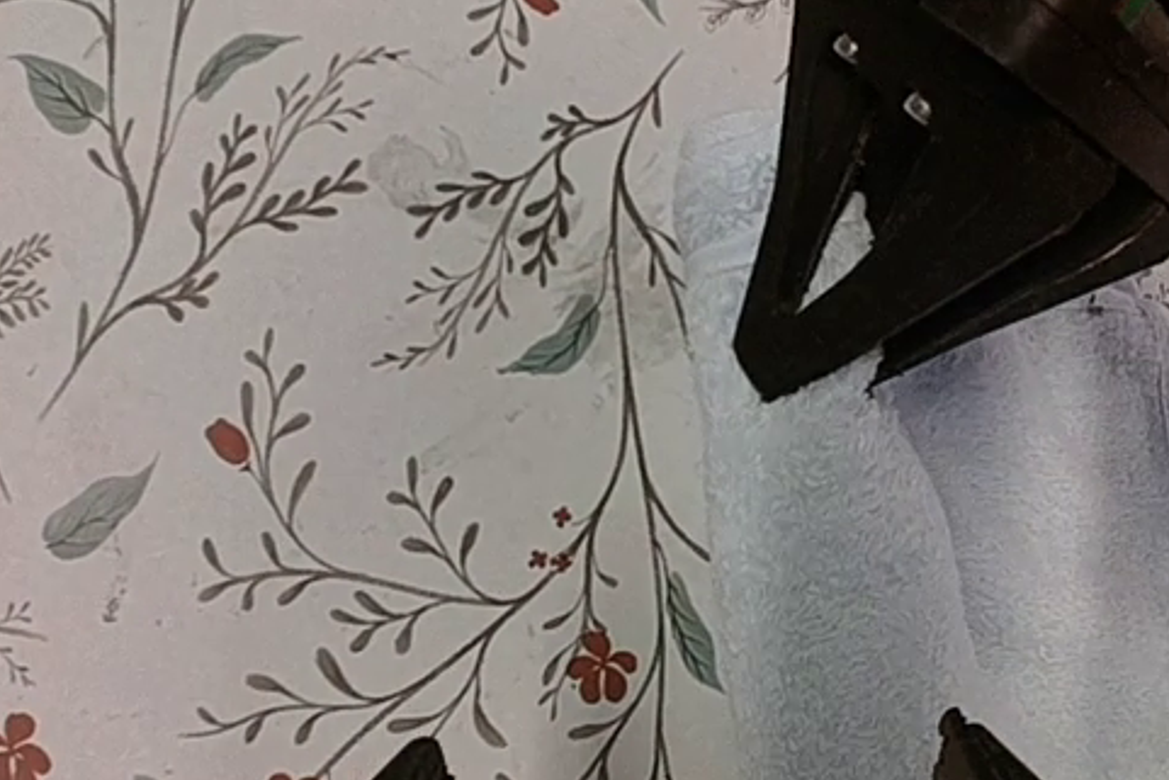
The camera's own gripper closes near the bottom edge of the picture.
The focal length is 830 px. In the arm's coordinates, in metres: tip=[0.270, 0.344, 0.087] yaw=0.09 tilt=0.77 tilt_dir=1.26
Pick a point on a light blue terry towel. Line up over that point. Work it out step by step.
Light blue terry towel: pixel (983, 538)
Where the gripper would land: (566, 690)
Gap right in the image ≈ 0.100 m
Gap up in the image ≈ 0.030 m
Image right, in the arm's axes = (cos(yaw), sin(yaw)) = (cos(0.09), sin(0.09)) = (0.996, 0.090)
Image up, in the arm's axes = (-sin(yaw), cos(yaw)) = (-0.090, 0.996)
Move = gap right × image right + gap up × image up = 0.100 × (0.996, 0.090) + 0.030 × (-0.090, 0.996) = (0.097, 0.039) m
Goal = tip + move = (0.270, 0.344) + (0.097, 0.039) = (0.367, 0.383) m
Distance to move = √(0.097² + 0.039²) = 0.105 m
Lined up to begin with (within 0.02 m)? 0.105 ≥ 0.02, so no
